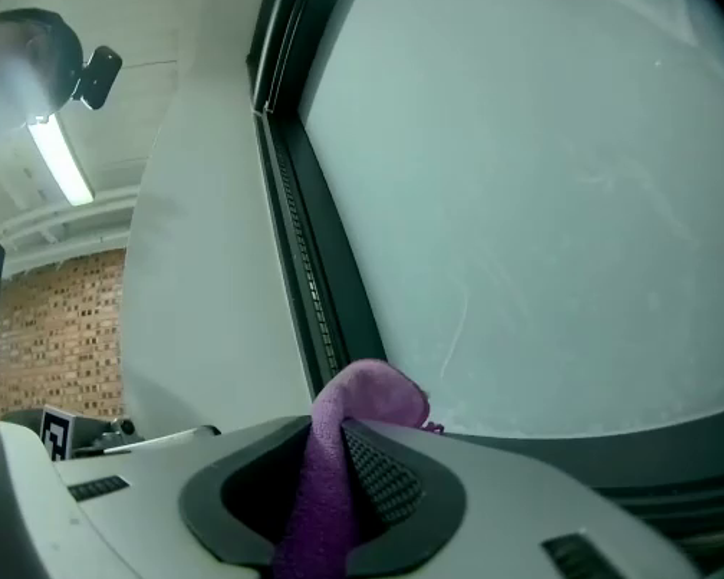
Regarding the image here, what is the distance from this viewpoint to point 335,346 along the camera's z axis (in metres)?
0.278

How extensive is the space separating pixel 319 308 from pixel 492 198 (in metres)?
0.232

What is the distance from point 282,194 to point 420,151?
9.98 inches

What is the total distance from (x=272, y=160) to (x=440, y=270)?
41.6 cm

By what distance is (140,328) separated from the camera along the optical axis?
24.3 cm

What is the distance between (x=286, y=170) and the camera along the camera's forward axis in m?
0.368

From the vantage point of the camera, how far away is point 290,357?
0.329 m

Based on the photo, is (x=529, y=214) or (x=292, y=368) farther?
(x=292, y=368)

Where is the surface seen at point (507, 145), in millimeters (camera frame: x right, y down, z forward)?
(115, -113, 141)

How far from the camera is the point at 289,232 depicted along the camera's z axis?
34.5cm

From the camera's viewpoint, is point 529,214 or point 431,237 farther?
point 431,237

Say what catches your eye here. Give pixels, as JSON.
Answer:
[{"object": "cloth", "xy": [325, 509]}]

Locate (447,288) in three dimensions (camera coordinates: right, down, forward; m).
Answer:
(0.085, -0.002, 0.211)

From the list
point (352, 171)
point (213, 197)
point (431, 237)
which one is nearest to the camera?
point (431, 237)

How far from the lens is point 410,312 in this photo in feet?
0.848

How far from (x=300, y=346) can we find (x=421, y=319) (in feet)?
0.619

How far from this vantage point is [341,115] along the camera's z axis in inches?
12.68

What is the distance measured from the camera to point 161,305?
0.270 meters
